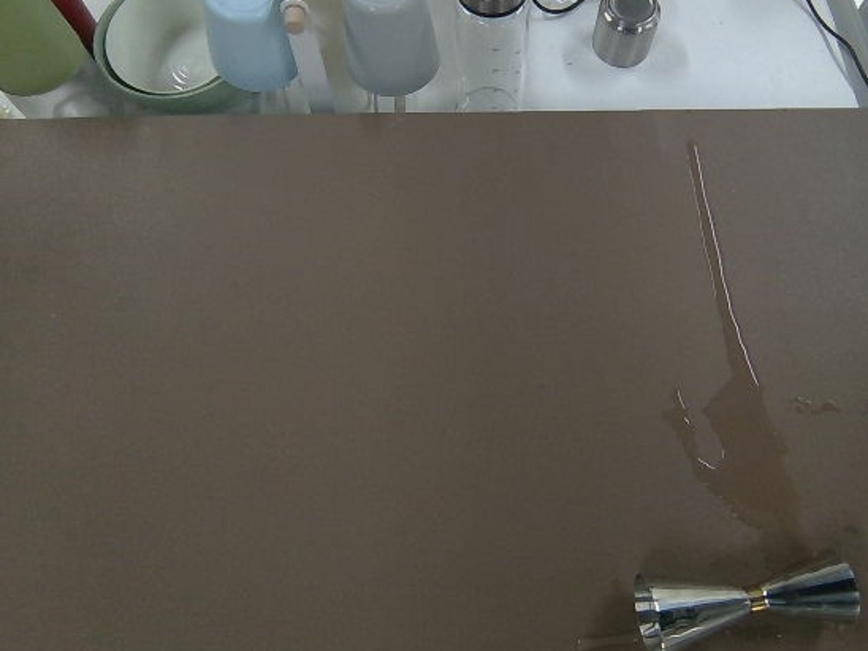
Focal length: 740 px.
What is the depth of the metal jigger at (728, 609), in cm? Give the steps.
True size ≈ 12.6 cm
Edges: (639, 618), (859, 598)
Size in pixels = √((859 − 639)² + (618 − 598)²) = 221 px
Depth = focal length × true size ÷ size in pixels = 740 × 12.6 ÷ 221 = 42.2 cm
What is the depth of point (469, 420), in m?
0.473
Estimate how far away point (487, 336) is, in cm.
49.4
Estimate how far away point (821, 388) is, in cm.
49.1
